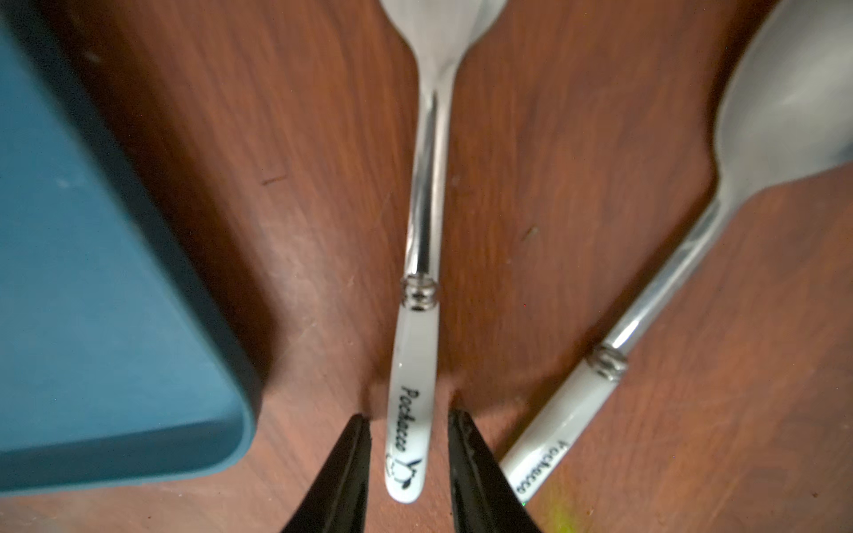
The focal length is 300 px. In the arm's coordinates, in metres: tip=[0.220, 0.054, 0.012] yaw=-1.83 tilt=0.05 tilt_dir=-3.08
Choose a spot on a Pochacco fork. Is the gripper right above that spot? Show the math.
Pochacco fork: pixel (422, 208)
Spot straight below the gripper: (417, 433)
Gap right in the image ≈ 0.001 m
Gap up in the image ≈ 0.070 m
Image right, in the arm's axes = (cos(yaw), sin(yaw)) = (cos(-1.83), sin(-1.83)) = (-0.256, -0.967)
Image up, in the arm's axes = (-sin(yaw), cos(yaw)) = (0.967, -0.256)
Move = gap right × image right + gap up × image up = 0.001 × (-0.256, -0.967) + 0.070 × (0.967, -0.256) = (0.067, -0.019) m
Target = tip + move = (0.220, 0.054) + (0.067, -0.019) = (0.287, 0.035) m
Length of the move = √(0.067² + (-0.019)²) = 0.070 m
Lined up (within 0.02 m)? 0.070 ≥ 0.02, so no
